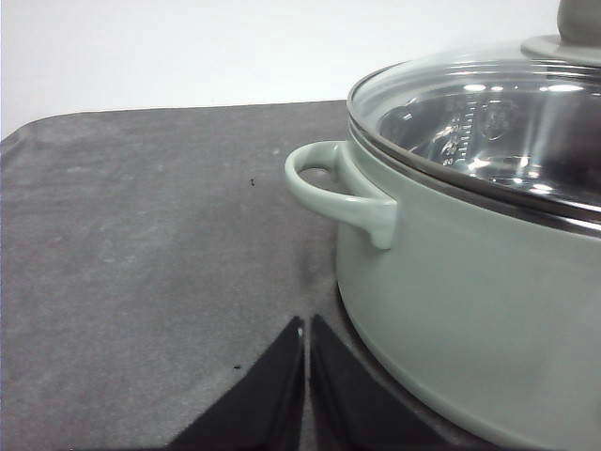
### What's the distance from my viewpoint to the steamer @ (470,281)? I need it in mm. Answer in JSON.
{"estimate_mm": 162}

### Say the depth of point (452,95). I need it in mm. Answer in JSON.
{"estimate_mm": 310}

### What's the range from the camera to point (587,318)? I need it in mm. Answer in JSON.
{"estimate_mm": 143}

